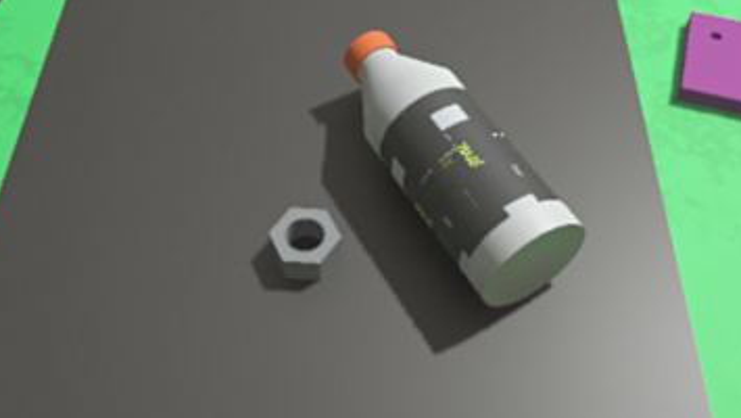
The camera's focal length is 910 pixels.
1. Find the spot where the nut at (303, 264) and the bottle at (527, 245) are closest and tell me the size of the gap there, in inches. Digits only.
1.6
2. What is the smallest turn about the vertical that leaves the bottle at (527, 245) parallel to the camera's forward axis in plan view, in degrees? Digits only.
31
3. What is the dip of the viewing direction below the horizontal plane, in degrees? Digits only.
55
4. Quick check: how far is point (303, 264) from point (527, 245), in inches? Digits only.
4.4
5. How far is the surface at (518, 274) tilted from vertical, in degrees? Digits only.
0
